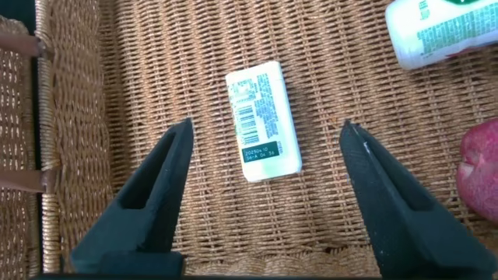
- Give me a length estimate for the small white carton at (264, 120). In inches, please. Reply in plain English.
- Measured along its longest side, the small white carton at (264, 120) is about 3.1 in.
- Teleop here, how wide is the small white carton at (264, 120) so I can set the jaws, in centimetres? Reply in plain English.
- In reality, the small white carton at (264, 120) is 4.1 cm wide.
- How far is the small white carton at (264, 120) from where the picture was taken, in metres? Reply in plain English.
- The small white carton at (264, 120) sits 0.177 m from the camera.
